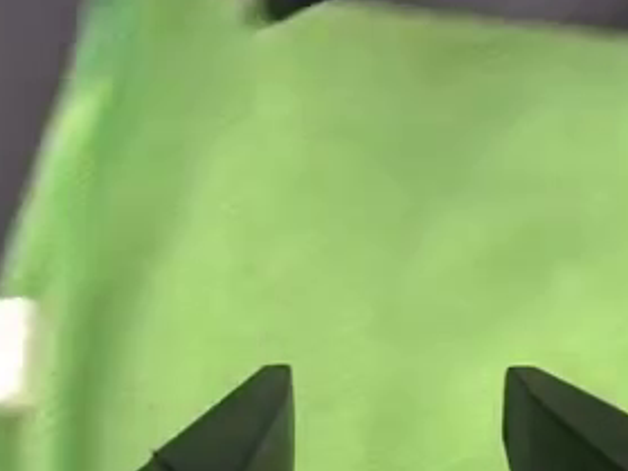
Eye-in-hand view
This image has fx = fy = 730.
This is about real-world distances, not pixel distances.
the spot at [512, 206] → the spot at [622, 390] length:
52 mm
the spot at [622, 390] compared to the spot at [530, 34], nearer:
the spot at [622, 390]
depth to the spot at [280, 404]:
91 mm
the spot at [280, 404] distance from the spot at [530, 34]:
151 mm
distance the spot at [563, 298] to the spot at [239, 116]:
95 mm
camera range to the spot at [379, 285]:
178 mm
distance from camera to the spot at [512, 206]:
184 mm
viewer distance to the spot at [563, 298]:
175 mm
